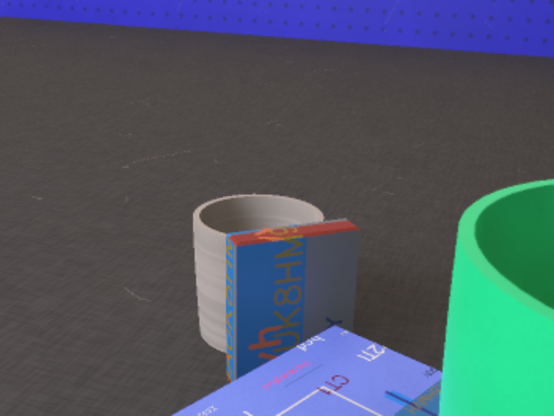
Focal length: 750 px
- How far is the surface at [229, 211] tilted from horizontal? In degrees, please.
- around 89°
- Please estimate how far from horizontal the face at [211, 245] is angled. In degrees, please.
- around 89°
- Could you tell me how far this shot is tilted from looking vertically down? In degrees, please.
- around 70°
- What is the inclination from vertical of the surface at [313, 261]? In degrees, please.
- around 0°
